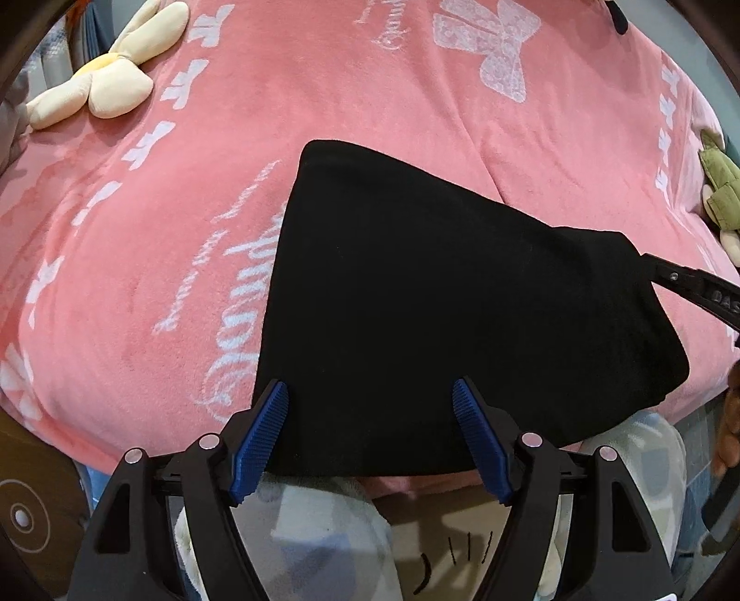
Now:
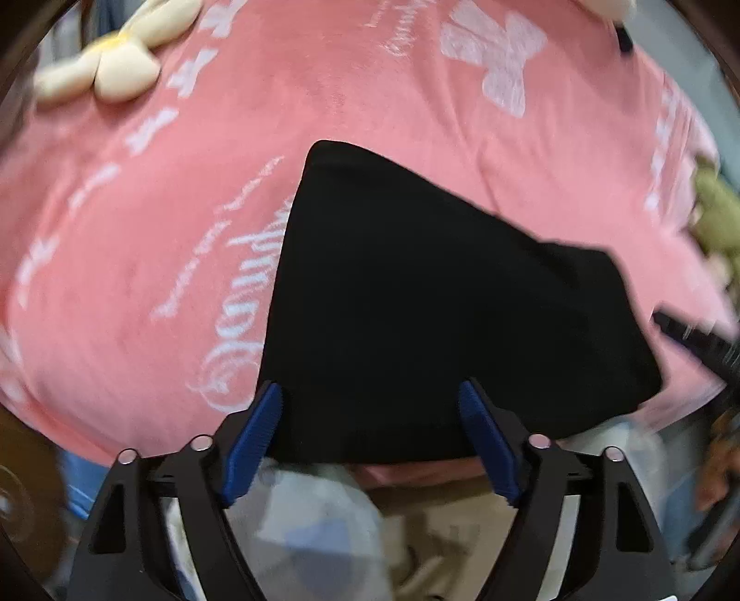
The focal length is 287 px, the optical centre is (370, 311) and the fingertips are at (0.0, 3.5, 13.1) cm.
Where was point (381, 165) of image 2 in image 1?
[378, 161]
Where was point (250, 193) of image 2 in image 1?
[247, 199]
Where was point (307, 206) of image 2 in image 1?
[302, 207]
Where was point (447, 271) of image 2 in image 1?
[447, 268]
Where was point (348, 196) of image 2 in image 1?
[340, 195]
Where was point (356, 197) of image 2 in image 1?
[348, 196]
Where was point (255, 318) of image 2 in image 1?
[254, 328]
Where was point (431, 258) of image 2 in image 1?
[428, 255]
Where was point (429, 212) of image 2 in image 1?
[426, 206]
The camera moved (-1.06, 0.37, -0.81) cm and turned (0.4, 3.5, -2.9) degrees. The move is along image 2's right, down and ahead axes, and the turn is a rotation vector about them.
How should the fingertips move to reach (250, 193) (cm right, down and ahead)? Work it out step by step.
In image 1: (247, 199)
Lens distortion: significant, but it mostly cancels in the depth
Corrected for the turn = (247, 199) rotated by (-0.4, -3.5, 2.9) degrees = (232, 192)
Shift in x = 232 - 250 = -18 px
Pixels from centre = 232 - 370 = -138 px
Depth = (focal length * move right - pixels from centre * move ahead) / shift = (287 * (-1.06) - (-138) * (-0.81)) / (-18) = (-304.22 - 111.78) / (-18) = -416 / (-18) = 23.1 cm
Right of the camera ≈ -11.1 cm
Down from the camera ≈ -10.9 cm
Offset = (right, down, depth) - fingertips = (-11.1, -10.9, 23.1) - (0.0, 3.5, 13.1) = (-11.1, -14.4, 10.0) cm
Between the fingers? no
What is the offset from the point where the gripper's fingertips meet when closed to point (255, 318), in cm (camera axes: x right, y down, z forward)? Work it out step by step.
In image 1: (254, 328)
Lens distortion: small
Corrected for the turn = (254, 328) rotated by (-0.4, -3.5, 2.9) degrees = (232, 324)
Shift in x = 232 - 255 = -23 px
Pixels from centre = 232 - 370 = -138 px
Depth = (focal length * move right - pixels from centre * move ahead) / shift = (287 * (-1.06) - (-138) * (-0.81)) / (-23) = (-304.22 - 111.78) / (-23) = -416 / (-23) = 18.1 cm
Right of the camera ≈ -7.7 cm
Down from the camera ≈ 0.5 cm
Offset = (right, down, depth) - fingertips = (-7.7, 0.5, 18.1) - (0.0, 3.5, 13.1) = (-7.7, -3.0, 5.0) cm
Between the fingers? no
